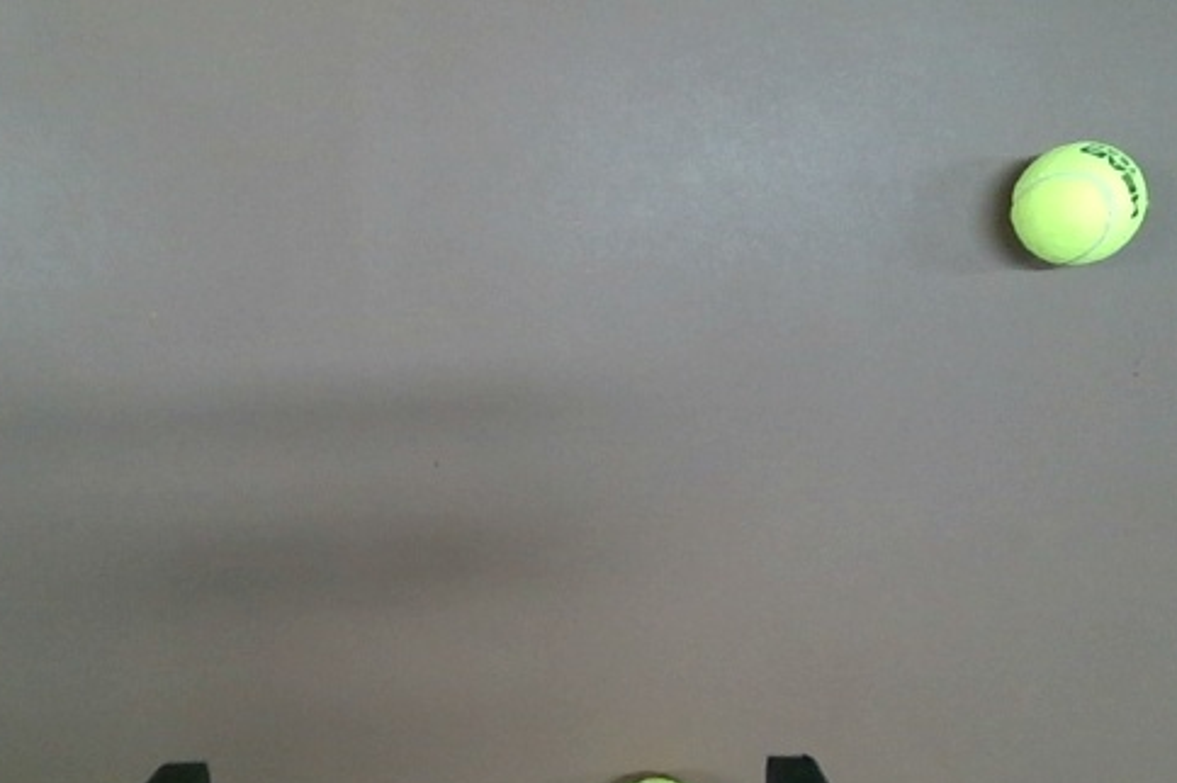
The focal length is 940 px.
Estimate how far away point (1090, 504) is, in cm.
57.6
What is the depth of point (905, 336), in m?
0.561
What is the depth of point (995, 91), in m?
0.531
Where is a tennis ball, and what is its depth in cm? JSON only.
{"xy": [1078, 200], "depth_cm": 49.3}
